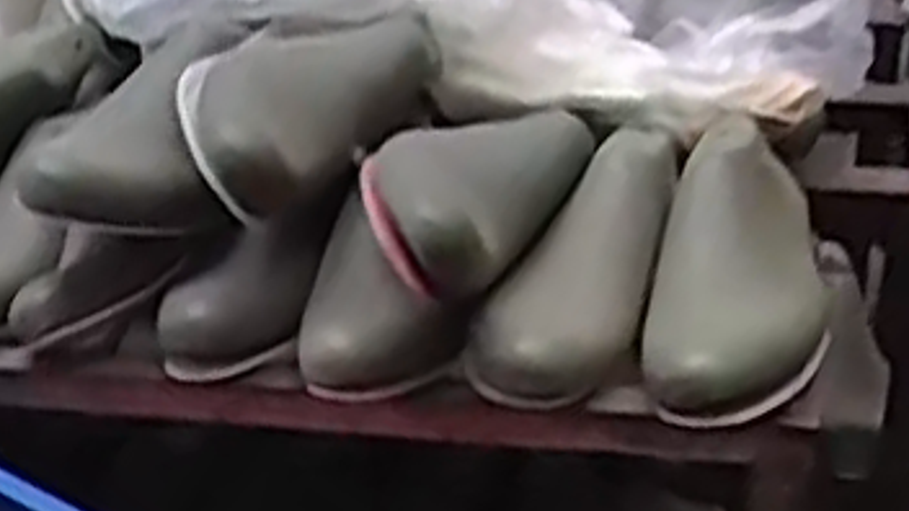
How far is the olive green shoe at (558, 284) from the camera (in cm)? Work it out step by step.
Opposite edges: (674, 142), (487, 398)
Real size across the view ~ 17.5 cm
Apparent size = sqrt((674 - 487)**2 + (398 - 142)**2) = 317 px
Focal length ~ 1510 px
Distance = focal length * real size / apparent size = 1510 * 17.5 / 317 = 83.4 cm
